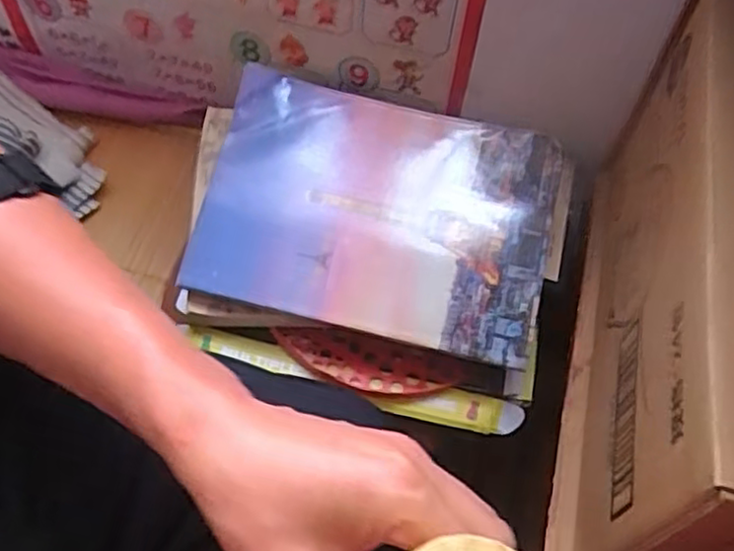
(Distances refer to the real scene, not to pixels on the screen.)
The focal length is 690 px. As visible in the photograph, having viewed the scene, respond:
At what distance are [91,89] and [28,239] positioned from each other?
16.45 inches

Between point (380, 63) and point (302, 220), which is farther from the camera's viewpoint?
point (380, 63)

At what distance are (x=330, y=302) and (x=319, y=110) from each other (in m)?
0.15

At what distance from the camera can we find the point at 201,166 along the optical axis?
52.9 cm

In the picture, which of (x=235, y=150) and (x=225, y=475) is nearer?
(x=225, y=475)

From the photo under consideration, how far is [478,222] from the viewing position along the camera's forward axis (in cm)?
51.0

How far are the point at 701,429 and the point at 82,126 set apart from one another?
62.6 centimetres

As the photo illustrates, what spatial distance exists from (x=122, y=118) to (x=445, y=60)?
0.33 metres

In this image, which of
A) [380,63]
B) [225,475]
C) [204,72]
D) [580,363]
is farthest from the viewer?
[204,72]

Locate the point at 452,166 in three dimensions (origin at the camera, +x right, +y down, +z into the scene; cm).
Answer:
(6.4, -8.2, 51.7)

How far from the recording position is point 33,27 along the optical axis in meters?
0.68

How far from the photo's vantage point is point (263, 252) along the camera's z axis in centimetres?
50.1

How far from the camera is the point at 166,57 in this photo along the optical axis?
2.179 feet

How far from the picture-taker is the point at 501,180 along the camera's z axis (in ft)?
1.69

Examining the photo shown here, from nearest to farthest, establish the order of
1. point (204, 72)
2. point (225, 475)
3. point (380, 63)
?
point (225, 475), point (380, 63), point (204, 72)

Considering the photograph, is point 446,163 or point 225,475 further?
point 446,163

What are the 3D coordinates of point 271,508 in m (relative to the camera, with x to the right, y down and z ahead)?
(-0.036, 0.089, 0.262)

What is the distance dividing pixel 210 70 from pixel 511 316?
0.38 metres

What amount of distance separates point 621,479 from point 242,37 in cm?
48.1

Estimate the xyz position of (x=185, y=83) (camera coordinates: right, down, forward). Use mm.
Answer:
(-180, -191, 682)

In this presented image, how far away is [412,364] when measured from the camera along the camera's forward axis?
0.52m

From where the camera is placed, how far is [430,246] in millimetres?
507

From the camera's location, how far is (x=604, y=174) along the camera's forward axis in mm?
558
